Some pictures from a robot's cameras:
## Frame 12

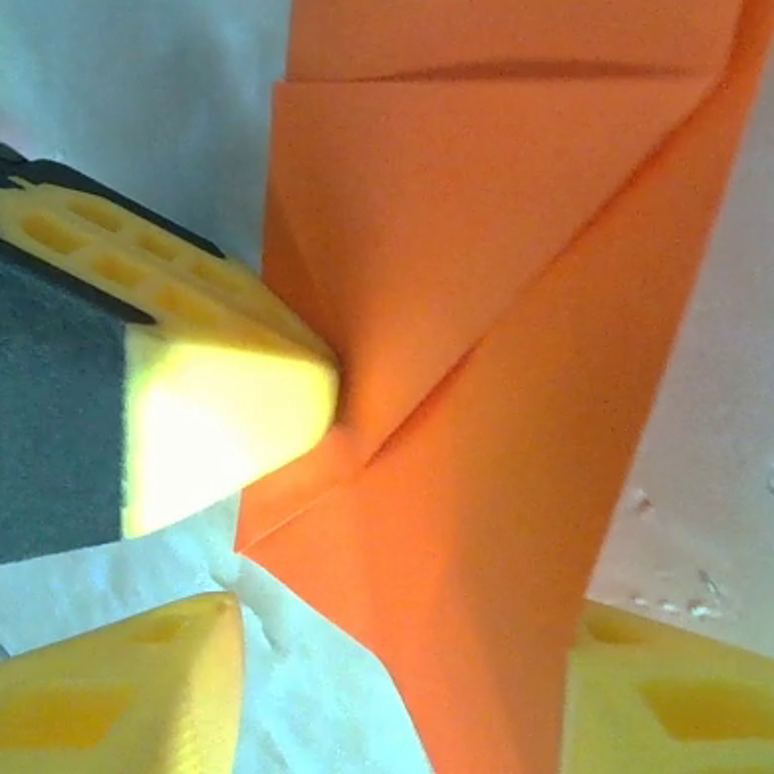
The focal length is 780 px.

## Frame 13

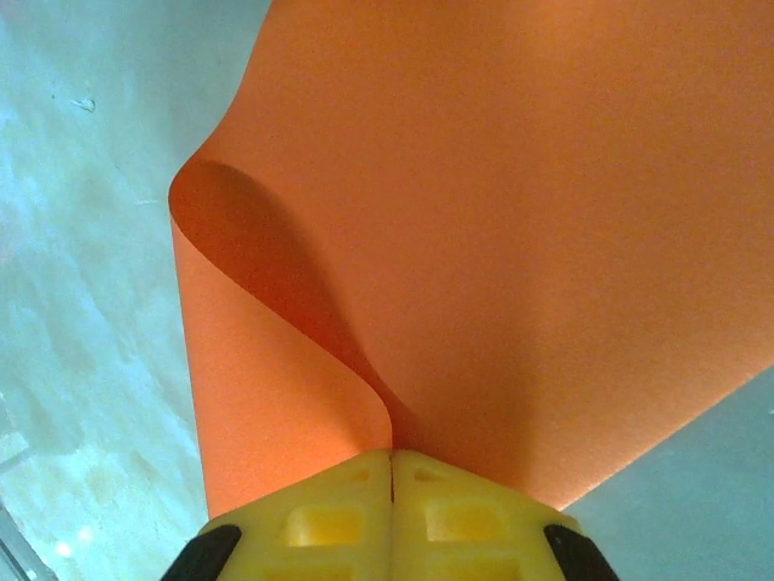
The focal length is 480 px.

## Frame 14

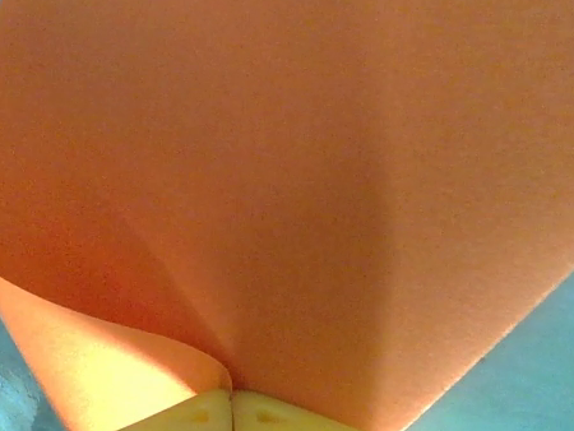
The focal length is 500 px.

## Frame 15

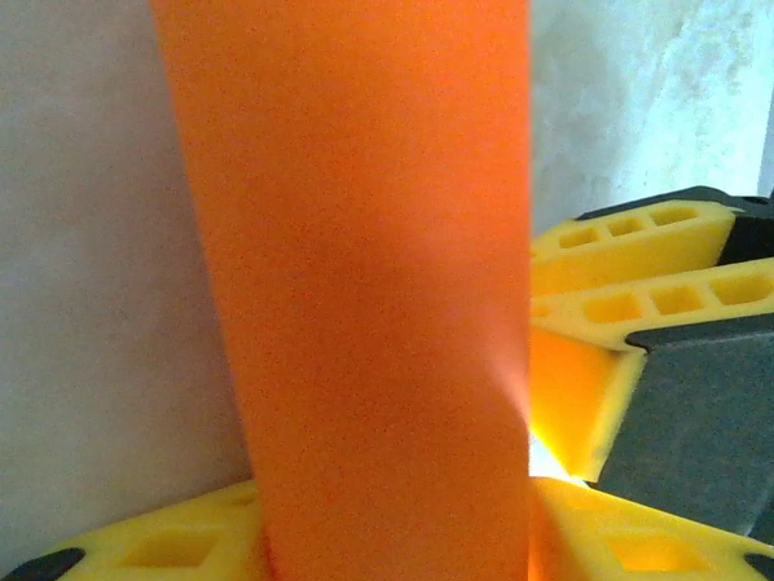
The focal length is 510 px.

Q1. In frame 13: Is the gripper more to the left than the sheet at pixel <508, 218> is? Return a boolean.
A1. true

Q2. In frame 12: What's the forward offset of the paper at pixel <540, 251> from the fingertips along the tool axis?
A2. Approximately 3.3 cm.

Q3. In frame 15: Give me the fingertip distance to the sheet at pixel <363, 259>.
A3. 5.5 cm, roughly.

